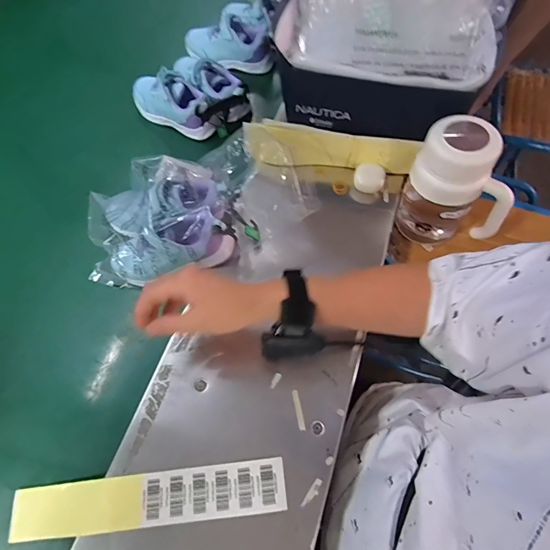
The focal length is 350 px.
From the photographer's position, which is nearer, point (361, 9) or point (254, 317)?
point (254, 317)

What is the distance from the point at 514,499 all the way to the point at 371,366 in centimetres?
51.4

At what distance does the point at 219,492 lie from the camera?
1.275 ft

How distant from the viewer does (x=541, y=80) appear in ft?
2.794

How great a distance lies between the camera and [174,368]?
1.470 feet

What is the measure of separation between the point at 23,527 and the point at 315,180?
0.600 meters

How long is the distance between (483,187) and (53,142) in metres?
0.761

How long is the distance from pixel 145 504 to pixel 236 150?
17.41 inches

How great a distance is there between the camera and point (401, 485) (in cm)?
38.3

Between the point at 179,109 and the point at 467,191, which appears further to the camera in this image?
the point at 179,109

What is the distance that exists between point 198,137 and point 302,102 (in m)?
0.207

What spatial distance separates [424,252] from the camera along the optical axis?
0.577 metres

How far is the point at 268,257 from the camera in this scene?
2.073 feet

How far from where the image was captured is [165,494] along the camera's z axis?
15.35 inches

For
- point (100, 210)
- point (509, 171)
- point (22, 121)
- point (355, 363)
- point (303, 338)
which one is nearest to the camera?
point (303, 338)

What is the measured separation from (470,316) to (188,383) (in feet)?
1.064

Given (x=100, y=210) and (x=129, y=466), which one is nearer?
(x=129, y=466)

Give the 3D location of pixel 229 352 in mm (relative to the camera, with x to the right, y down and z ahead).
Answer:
(-59, 100, 457)

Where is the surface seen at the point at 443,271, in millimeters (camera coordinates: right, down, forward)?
(171, -3, 358)

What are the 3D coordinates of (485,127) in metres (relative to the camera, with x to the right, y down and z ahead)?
(0.264, -0.185, 0.442)

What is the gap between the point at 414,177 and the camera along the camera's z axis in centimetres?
49.9

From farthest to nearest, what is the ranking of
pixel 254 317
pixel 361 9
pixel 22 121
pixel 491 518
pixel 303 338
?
pixel 22 121 > pixel 361 9 > pixel 303 338 > pixel 254 317 > pixel 491 518

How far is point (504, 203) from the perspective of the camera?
1.555ft
